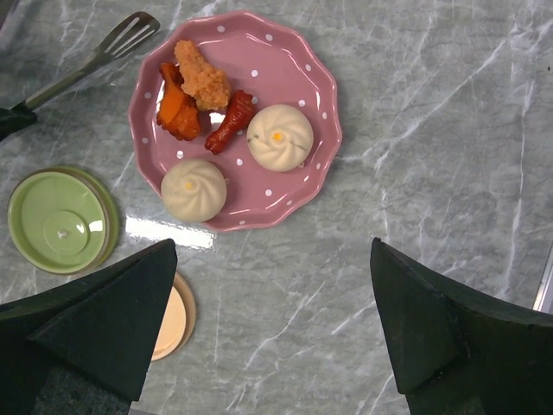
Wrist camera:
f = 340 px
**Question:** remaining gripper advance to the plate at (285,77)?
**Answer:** 21.0 cm.

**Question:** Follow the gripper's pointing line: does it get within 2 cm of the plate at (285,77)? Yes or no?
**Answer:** No.

